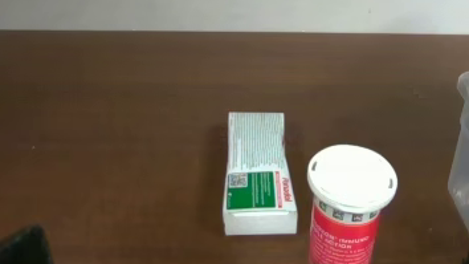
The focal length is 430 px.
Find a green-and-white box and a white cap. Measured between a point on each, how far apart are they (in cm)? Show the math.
Green-and-white box: pixel (260, 210), depth ≈ 29.4 cm
White cap: pixel (351, 173), depth ≈ 16.4 cm
Difference across the image ≈ 6.1 cm
Depth difference = 29.4 − 16.4 = 13.0 cm
Straight-line distance = √(difference across the image² + depth difference²) = √(6.1² + 13.0²) = 14.4 cm
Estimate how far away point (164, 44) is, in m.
0.587
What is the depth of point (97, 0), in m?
0.602
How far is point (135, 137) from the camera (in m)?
0.407
